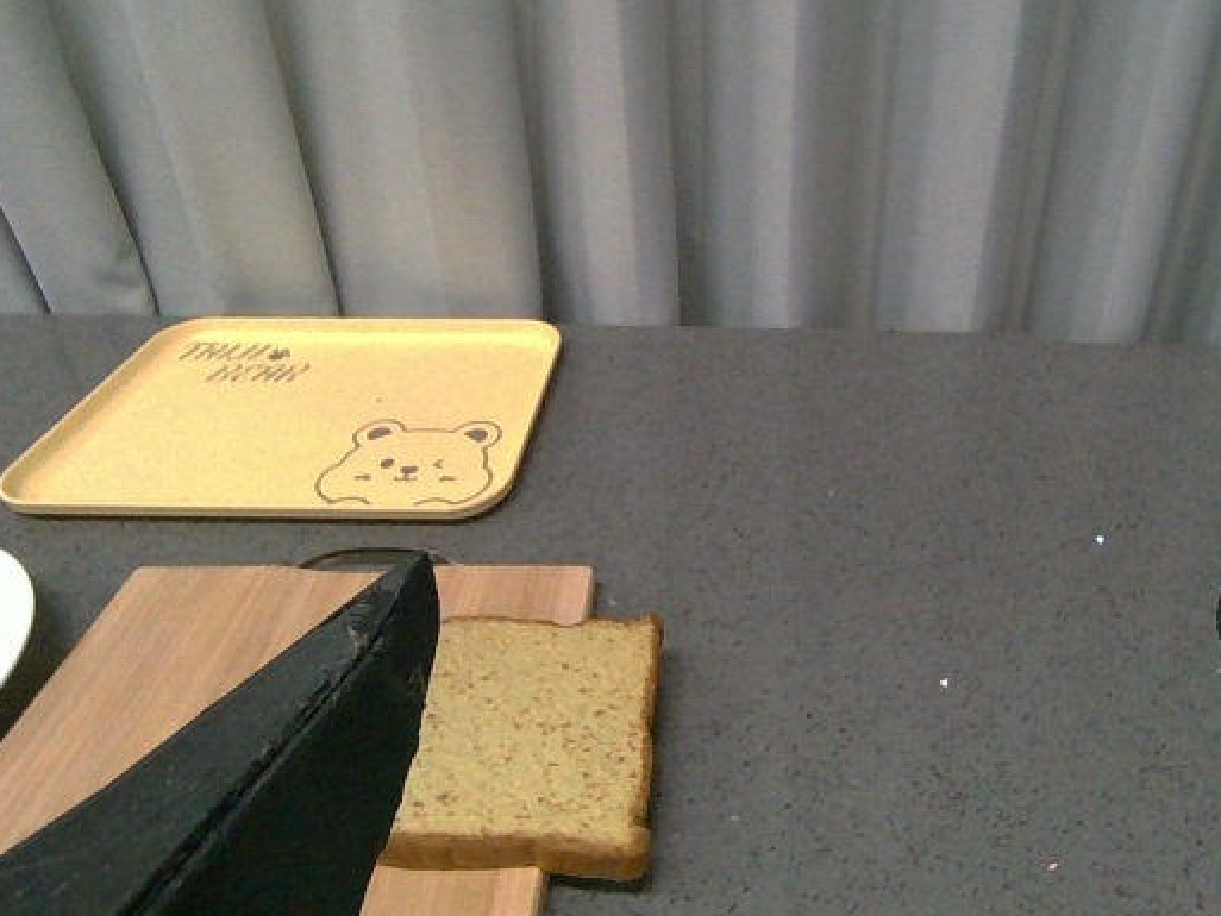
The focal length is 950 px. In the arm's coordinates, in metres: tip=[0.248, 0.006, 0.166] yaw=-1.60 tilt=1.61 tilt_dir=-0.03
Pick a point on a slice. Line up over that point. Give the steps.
Slice: pixel (529, 736)
Going straight down, the gripper lands: below the picture
Error right in the picture ≈ -0.100 m
Error up in the picture ≈ 0.194 m
Picture right, in the arm's axes = (cos(yaw), sin(yaw)) = (cos(-1.60), sin(-1.60)) = (-0.029, -1.000)
Picture up, in the arm's axes = (-sin(yaw), cos(yaw)) = (1.000, -0.029)
Move = error right * picture right + error up * picture up = -0.100 * (-0.029, -1.000) + 0.194 * (1.000, -0.029) = (0.197, 0.094) m
Goal = tip + move = (0.248, 0.006) + (0.197, 0.094) = (0.445, 0.100) m
Distance to move = sqrt(0.197^2 + 0.094^2) = 0.218 m
Lined up to begin with (within 0.02 m)? 0.218 >= 0.02, so no
